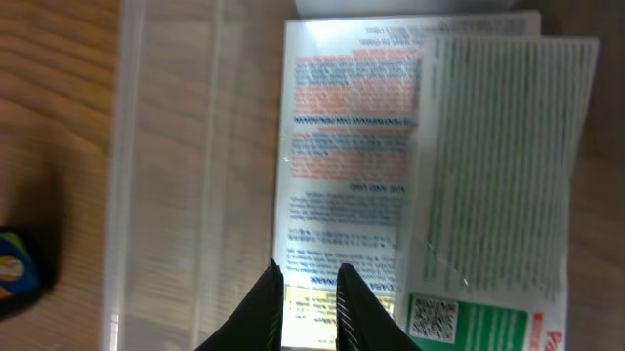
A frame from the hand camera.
Measured sideways from the fingers, the position of the container at (189, 244) is 2.6 inches to the left.
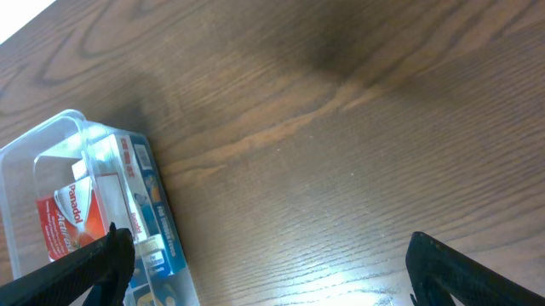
Measured sideways from the fingers, the position of the container at (72, 152) is 9.3 inches to the left.
